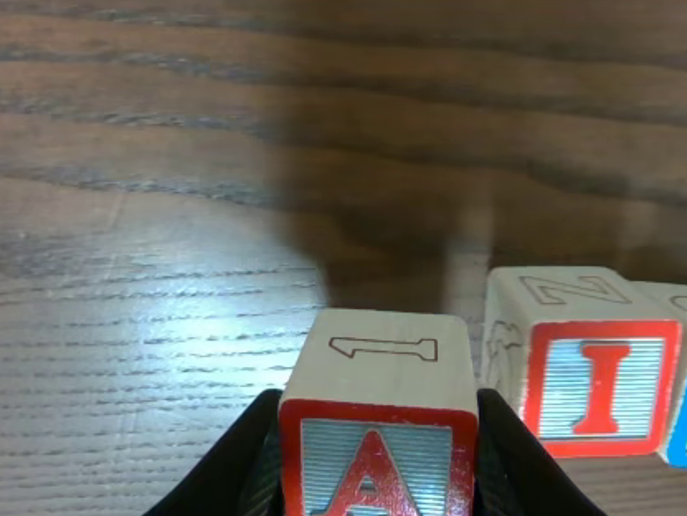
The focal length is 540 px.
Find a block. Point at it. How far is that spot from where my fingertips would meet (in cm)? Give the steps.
Where the fingertips would meet: pixel (367, 417), depth ≈ 9.5 cm
Block: pixel (377, 402), depth ≈ 7.8 cm
Ahead = object depth - fingertip depth = 7.8 - 9.5 = -1.7 cm
Right of the fingertips ≈ 0.2 cm
Down from the fingertips ≈ -0.8 cm
Total distance = √(ahead² + right² + down²) = √((-1.7)² + 0.2² + (-0.8)²) = 1.9 cm
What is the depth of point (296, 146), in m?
0.117
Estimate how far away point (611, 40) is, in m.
0.115
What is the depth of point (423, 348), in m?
0.092
